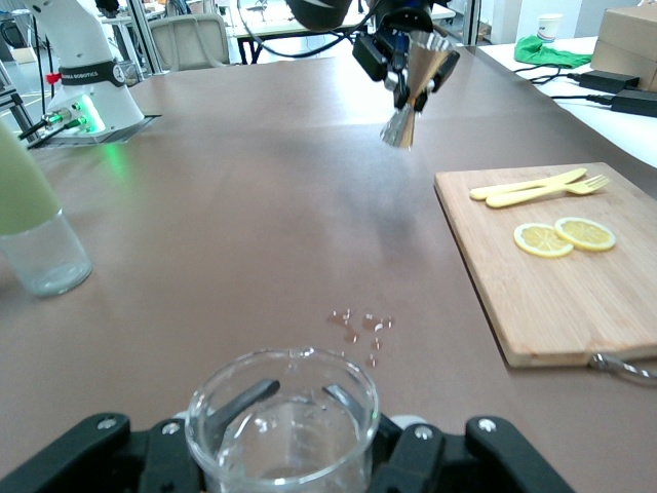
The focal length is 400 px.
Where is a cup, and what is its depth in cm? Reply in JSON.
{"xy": [283, 420], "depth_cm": 12.8}
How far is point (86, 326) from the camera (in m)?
0.40
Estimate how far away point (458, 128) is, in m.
0.76
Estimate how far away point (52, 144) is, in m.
0.90
